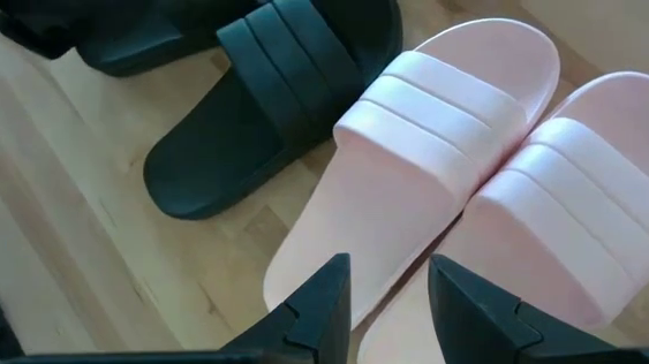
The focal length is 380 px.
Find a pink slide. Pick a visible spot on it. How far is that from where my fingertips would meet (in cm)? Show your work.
Where the fingertips would meet: pixel (399, 271), depth ≈ 10.9 cm
Pink slide: pixel (450, 108), depth ≈ 21.9 cm
Forward = object depth − fingertip depth = 21.9 − 10.9 = 11.0 cm
Right of the fingertips ≈ 4.1 cm
Down from the fingertips ≈ -7.6 cm
Straight-line distance = √(forward² + right² + down²) = √(11.0² + 4.1² + (-7.6)²) = 14.0 cm
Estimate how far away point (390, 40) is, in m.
0.27
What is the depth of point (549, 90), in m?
0.23
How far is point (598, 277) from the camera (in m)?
0.18
